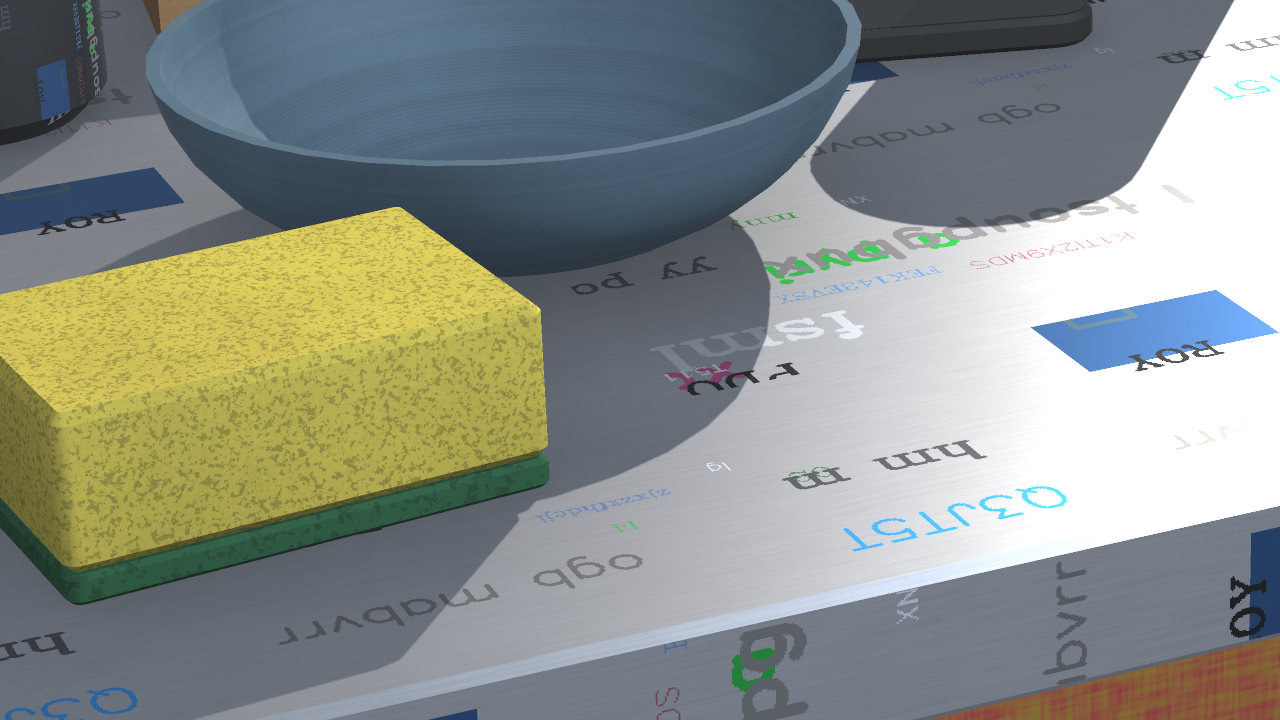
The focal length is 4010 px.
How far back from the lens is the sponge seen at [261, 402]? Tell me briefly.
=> About 70.7 cm from the camera.
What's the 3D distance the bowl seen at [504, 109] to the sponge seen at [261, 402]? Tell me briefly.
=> About 21.6 cm apart.
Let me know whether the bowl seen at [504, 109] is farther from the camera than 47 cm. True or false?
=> True
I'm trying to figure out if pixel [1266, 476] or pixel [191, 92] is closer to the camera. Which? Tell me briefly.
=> The closer one is pixel [1266, 476].
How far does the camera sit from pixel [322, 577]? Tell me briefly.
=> Close to 71.2 cm.
